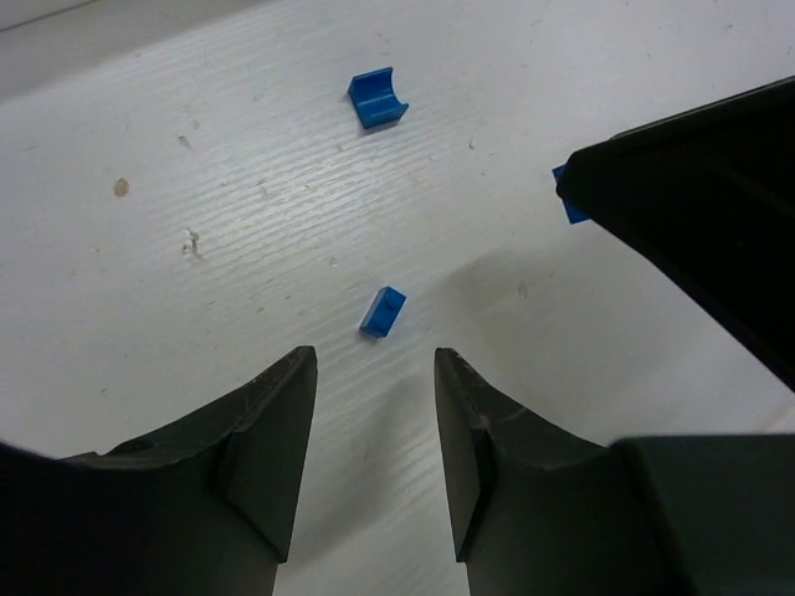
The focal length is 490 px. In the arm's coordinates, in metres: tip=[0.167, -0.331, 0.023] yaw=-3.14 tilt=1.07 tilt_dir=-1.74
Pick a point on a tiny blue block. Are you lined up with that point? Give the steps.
Tiny blue block: pixel (379, 319)
Where the gripper would land if lowered vertically: (366, 360)
Gap right in the image ≈ 0.002 m
Gap up in the image ≈ 0.014 m
Image right, in the arm's axes = (cos(yaw), sin(yaw)) = (cos(-3.14), sin(-3.14)) = (-1.000, -0.002)
Image up, in the arm's axes = (-sin(yaw), cos(yaw)) = (0.002, -1.000)
Move = gap right · image right + gap up · image up = 0.002 · (-1.000, -0.002) + 0.014 · (0.002, -1.000) = (-0.002, -0.014) m
New position = tip + move = (0.167, -0.331) + (-0.002, -0.014) = (0.165, -0.345) m
Distance to move = √((-0.002)² + (-0.014)²) = 0.014 m
Lined up (within 0.02 m)? 0.014 < 0.02, so yes
